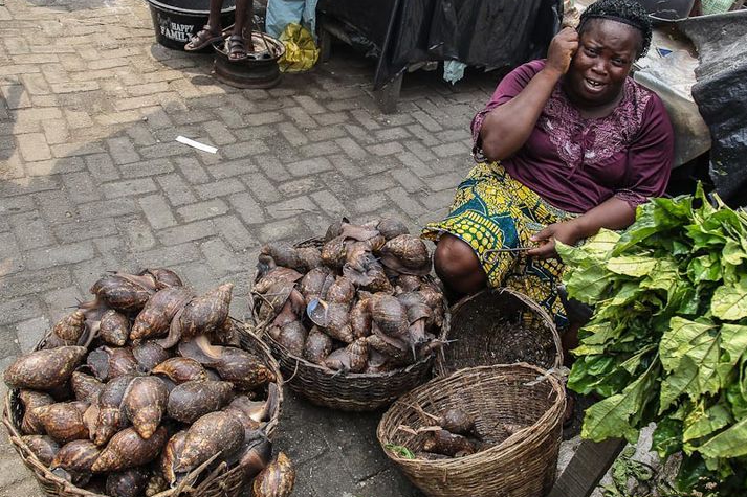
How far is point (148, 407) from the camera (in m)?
1.987
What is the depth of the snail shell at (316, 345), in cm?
261.1
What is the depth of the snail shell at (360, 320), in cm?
267.6
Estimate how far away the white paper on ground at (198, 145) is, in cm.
442.6
